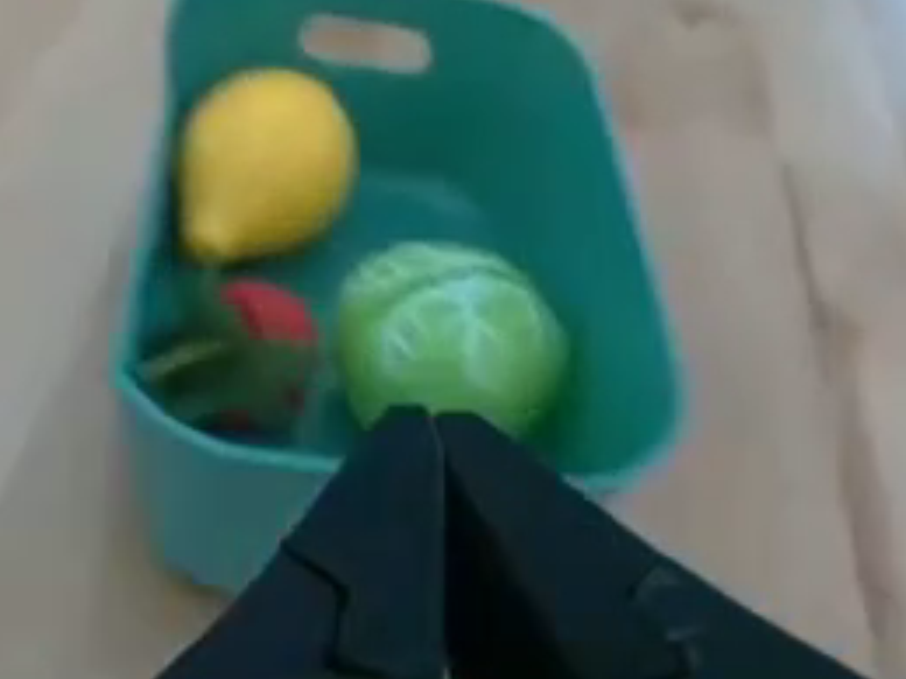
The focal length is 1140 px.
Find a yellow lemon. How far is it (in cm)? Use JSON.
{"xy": [267, 145], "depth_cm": 26.7}
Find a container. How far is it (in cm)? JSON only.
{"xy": [484, 127], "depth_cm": 30.3}
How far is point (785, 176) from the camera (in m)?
0.36
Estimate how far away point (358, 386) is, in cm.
23.3
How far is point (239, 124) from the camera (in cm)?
26.8
